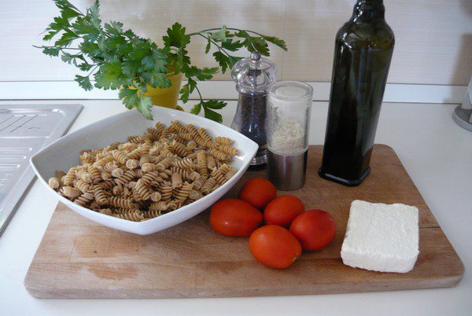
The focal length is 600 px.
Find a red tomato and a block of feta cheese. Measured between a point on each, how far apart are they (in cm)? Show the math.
Red tomato: pixel (274, 246), depth ≈ 66.9 cm
Block of feta cheese: pixel (381, 237), depth ≈ 68.1 cm
Gap in the image plane ≈ 12.2 cm
Depth gap = 68.1 − 66.9 = 1.2 cm
Straight-line distance = √(gap in the image plane² + depth gap²) = √(12.2² + 1.2²) = 12.3 cm
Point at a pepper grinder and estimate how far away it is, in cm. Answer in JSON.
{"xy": [253, 100], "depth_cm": 81.6}
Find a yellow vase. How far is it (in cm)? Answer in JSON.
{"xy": [167, 93], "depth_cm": 88.0}
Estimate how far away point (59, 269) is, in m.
0.687
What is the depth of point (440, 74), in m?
1.000
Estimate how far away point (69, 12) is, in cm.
81.0
